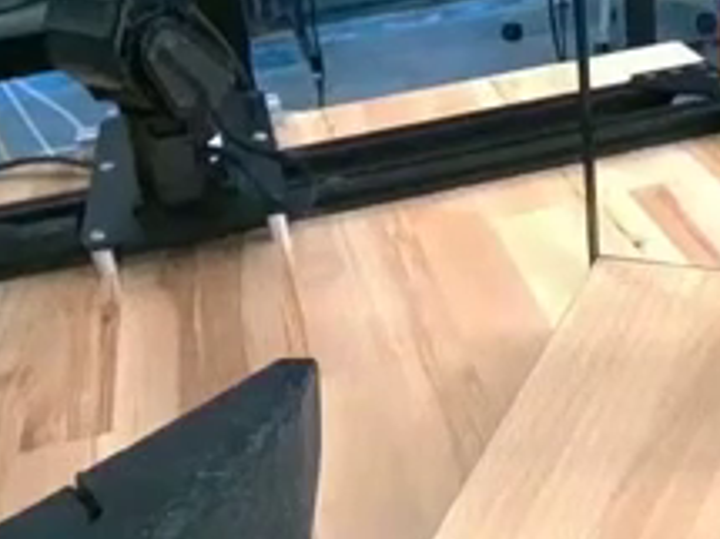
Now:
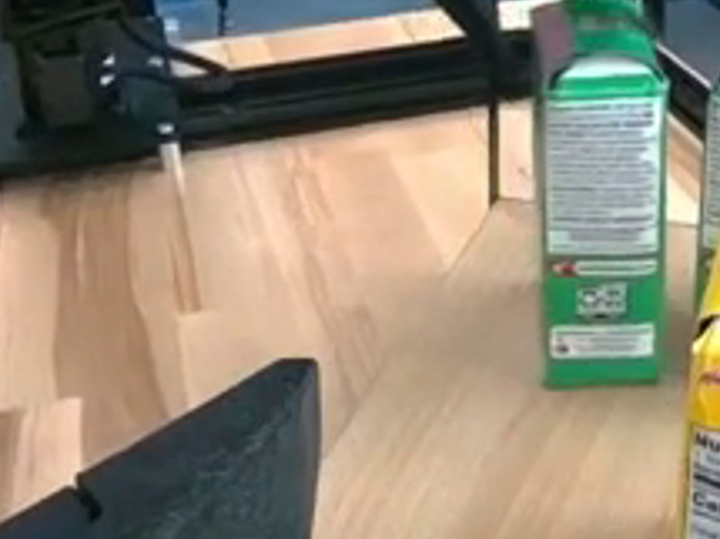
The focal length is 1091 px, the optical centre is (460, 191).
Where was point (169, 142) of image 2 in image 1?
[276, 213]
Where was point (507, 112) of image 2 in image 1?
[603, 169]
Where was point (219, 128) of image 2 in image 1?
[323, 198]
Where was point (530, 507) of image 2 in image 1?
out of view
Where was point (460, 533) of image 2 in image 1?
out of view
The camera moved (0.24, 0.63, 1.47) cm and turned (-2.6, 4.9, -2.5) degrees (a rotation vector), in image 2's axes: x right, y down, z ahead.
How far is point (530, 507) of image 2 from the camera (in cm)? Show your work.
In image 1: out of view, so can't triangulate
Depth ≈ 34.6 cm
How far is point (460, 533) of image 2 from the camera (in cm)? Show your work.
In image 1: out of view, so can't triangulate
Depth ≈ 33.7 cm
